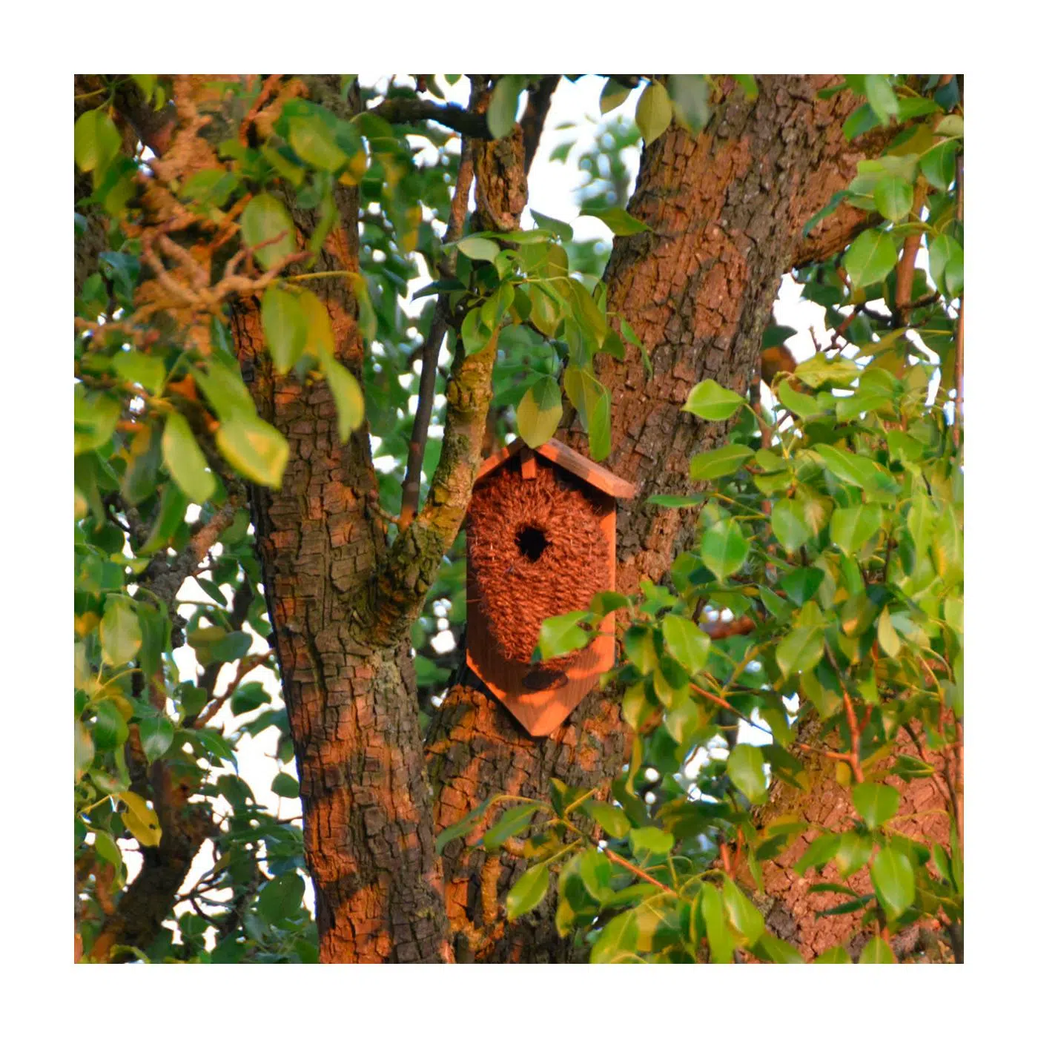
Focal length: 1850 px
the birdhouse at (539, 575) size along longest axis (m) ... 0.32
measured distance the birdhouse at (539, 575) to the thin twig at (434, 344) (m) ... 0.28
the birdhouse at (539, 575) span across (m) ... 0.16
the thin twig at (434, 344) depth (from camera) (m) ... 1.98
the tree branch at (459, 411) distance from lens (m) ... 1.86
